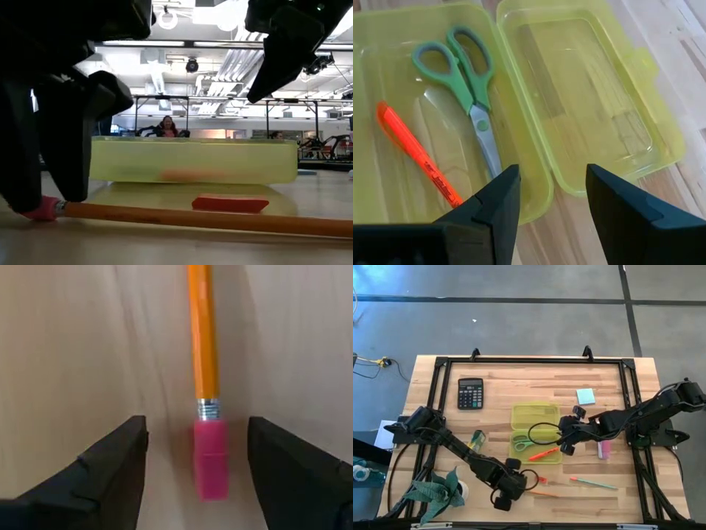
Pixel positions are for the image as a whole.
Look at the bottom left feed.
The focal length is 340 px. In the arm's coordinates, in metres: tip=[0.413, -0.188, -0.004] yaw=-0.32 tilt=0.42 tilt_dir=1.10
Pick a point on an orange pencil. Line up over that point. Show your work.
Orange pencil: pixel (197, 297)
Where the gripper would land: (203, 433)
Error right in the image ~ -0.002 m
Error up in the image ~ 0.044 m
Image right, in the arm's axes = (cos(yaw), sin(yaw)) = (cos(-0.32), sin(-0.32)) = (0.949, -0.315)
Image up, in the arm's axes = (-sin(yaw), cos(yaw)) = (0.315, 0.949)
Move = error right * image right + error up * image up = -0.002 * (0.949, -0.315) + 0.044 * (0.315, 0.949) = (0.012, 0.042) m
Goal = tip + move = (0.413, -0.188) + (0.012, 0.042) = (0.425, -0.146) m
Distance to move = sqrt(0.012**2 + 0.042**2) = 0.044 m
Lined up to begin with (within 0.02 m)? 0.044 >= 0.02, so no
